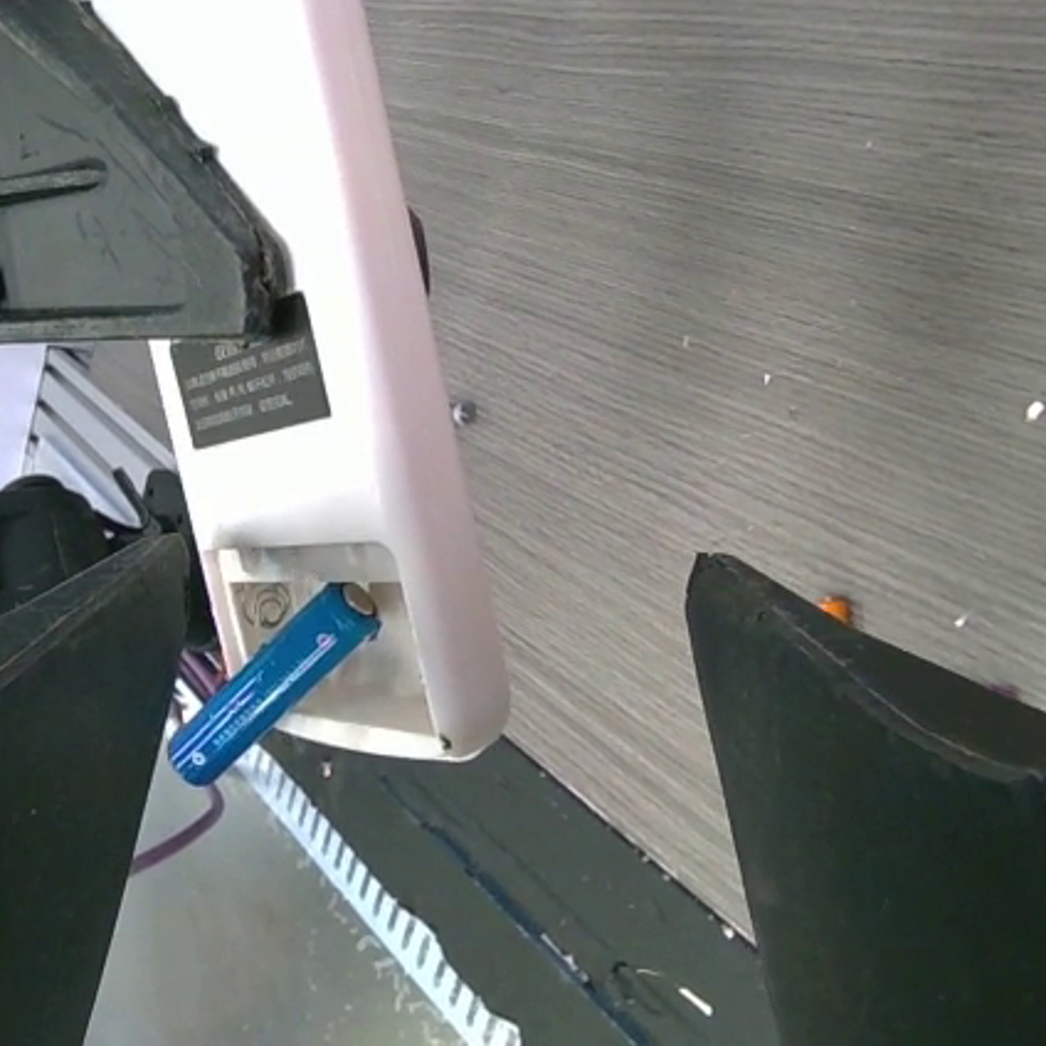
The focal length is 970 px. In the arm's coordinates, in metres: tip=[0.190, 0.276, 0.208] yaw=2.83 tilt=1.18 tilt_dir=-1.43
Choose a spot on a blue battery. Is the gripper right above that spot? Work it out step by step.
Blue battery: pixel (336, 620)
Going straight down, the gripper lands at: (434, 569)
Offset right in the image ≈ -0.002 m
Offset up in the image ≈ -0.007 m
Image right, in the arm's axes = (cos(yaw), sin(yaw)) = (cos(2.83), sin(2.83)) = (-0.952, 0.307)
Image up, in the arm's axes = (-sin(yaw), cos(yaw)) = (-0.307, -0.952)
Move = offset right × image right + offset up × image up = -0.002 × (-0.952, 0.307) + (-0.007) × (-0.307, -0.952) = (0.004, 0.006) m
Target = tip + move = (0.190, 0.276) + (0.004, 0.006) = (0.194, 0.282) m
Length of the move = √(0.004² + 0.006²) = 0.007 m
Lined up (within 0.02 m)? 0.007 < 0.02, so yes
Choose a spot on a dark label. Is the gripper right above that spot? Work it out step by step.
Dark label: pixel (242, 391)
Going straight down, the gripper lands at: (434, 569)
Offset right in the image ≈ -0.010 m
Offset up in the image ≈ 0.026 m
Image right, in the arm's axes = (cos(yaw), sin(yaw)) = (cos(2.83), sin(2.83)) = (-0.952, 0.307)
Image up, in the arm's axes = (-sin(yaw), cos(yaw)) = (-0.307, -0.952)
Move = offset right × image right + offset up × image up = -0.010 × (-0.952, 0.307) + 0.026 × (-0.307, -0.952) = (0.002, -0.028) m
Target = tip + move = (0.190, 0.276) + (0.002, -0.028) = (0.192, 0.248) m
Length of the move = √(0.002² + (-0.028)²) = 0.028 m
Lined up (within 0.02 m)? 0.028 ≥ 0.02, so no
